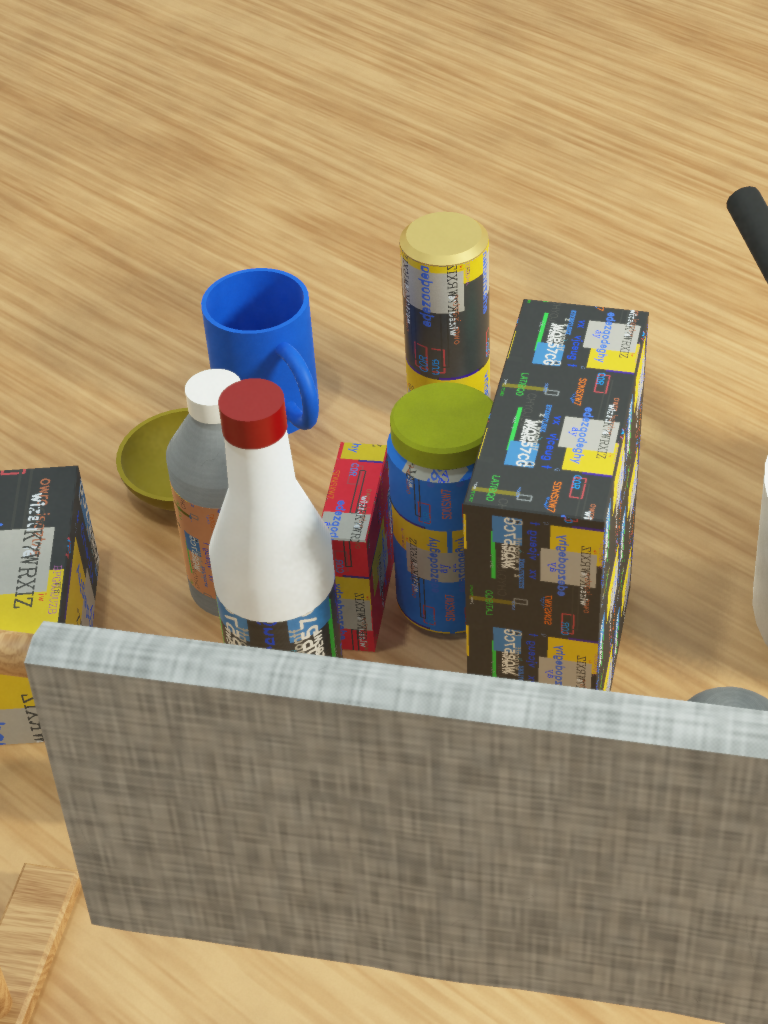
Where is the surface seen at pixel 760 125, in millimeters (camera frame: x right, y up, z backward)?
(290, 297, -1370)

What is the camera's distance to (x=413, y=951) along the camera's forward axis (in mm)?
700

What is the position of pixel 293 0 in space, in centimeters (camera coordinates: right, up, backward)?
(-7.9, 44.5, -155.0)

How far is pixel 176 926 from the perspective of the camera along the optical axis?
2.374 feet

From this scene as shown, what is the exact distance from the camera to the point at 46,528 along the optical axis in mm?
973

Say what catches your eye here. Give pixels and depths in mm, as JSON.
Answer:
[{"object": "can", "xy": [446, 301], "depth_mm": 1059}, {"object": "box", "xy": [360, 540], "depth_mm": 939}]

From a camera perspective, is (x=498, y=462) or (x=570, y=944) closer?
(x=570, y=944)

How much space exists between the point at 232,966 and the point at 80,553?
260 millimetres

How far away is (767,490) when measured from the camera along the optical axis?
3.089ft

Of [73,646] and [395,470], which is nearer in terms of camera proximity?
[73,646]

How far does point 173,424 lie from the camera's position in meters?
1.122

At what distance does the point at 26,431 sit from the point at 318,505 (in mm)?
207

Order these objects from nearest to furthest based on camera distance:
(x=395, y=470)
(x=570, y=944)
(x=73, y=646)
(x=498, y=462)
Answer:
(x=73, y=646) → (x=570, y=944) → (x=498, y=462) → (x=395, y=470)

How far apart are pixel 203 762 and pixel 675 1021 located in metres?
0.305

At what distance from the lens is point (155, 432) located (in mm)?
1119

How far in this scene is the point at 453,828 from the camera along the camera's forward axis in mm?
643

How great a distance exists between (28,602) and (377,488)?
19.5cm

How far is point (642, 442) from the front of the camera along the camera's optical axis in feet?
3.659
